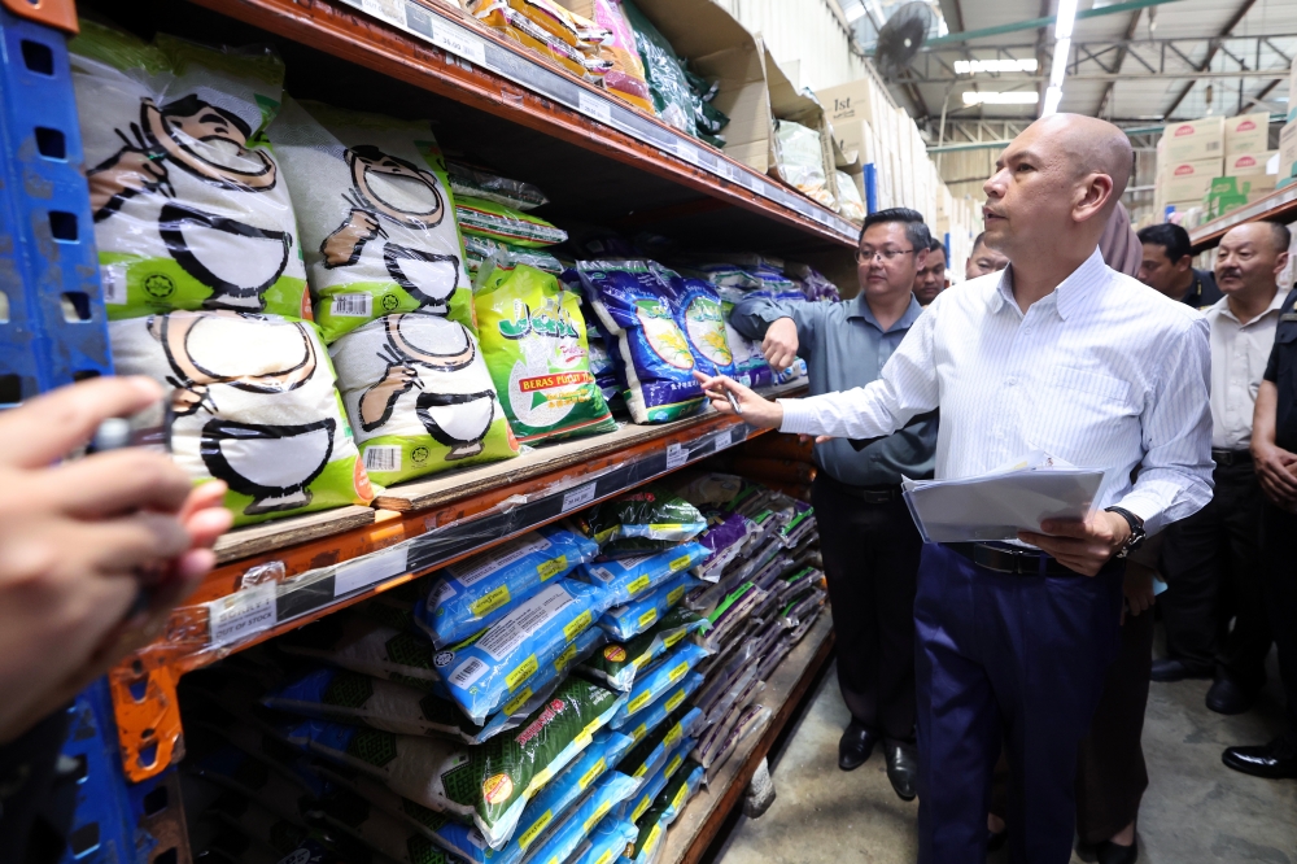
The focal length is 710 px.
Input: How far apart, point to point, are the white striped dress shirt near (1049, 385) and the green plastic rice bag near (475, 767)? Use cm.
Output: About 114.4 cm
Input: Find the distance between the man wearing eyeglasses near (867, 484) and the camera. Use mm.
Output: About 1885 mm
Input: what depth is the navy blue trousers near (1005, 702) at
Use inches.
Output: About 52.4 in
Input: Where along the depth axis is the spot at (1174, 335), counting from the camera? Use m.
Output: About 1.185 m
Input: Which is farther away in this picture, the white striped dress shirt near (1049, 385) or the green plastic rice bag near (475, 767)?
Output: The white striped dress shirt
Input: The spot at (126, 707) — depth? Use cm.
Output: About 64.1 cm
